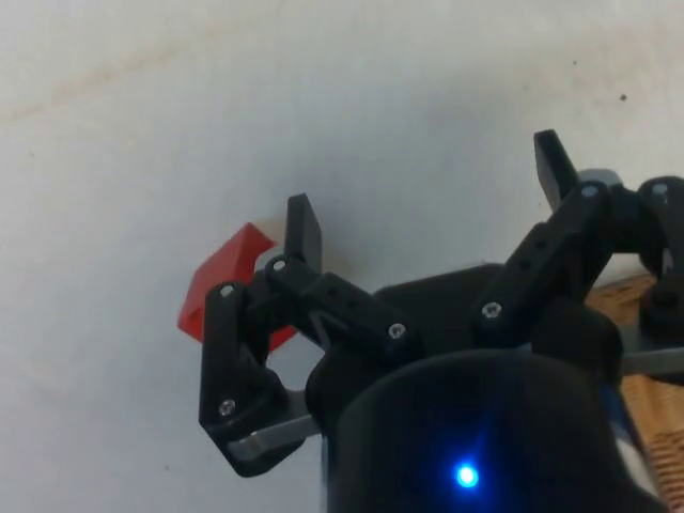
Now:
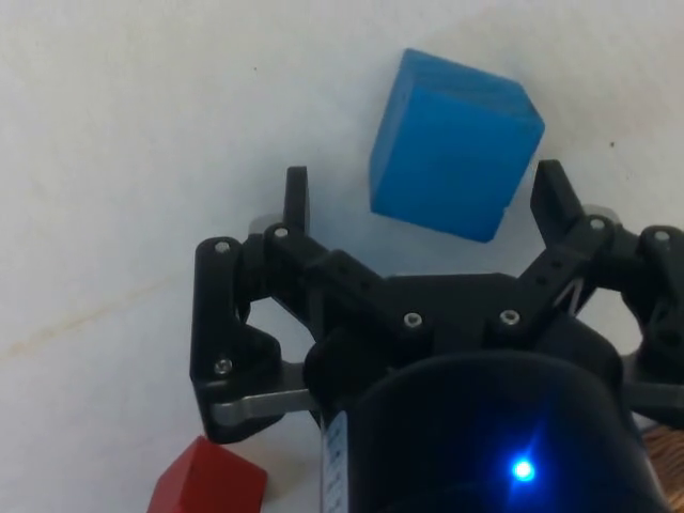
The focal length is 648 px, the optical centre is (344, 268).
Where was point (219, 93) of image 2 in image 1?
out of view
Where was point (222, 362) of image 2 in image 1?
moved
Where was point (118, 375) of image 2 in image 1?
[174, 138]
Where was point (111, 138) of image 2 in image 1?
out of view
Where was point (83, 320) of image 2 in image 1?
[148, 62]
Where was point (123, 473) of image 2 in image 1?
[159, 261]
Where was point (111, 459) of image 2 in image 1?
[149, 241]
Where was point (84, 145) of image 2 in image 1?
out of view
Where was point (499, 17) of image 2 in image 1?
out of view
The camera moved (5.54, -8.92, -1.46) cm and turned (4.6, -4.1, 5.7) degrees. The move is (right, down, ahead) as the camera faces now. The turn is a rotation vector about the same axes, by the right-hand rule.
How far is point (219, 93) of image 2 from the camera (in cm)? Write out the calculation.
In image 1: out of view, so can't triangulate
Depth ≈ 26.6 cm
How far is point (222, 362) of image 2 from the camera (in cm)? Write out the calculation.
In image 1: it moved, so can't triangulate
Depth ≈ 15.3 cm
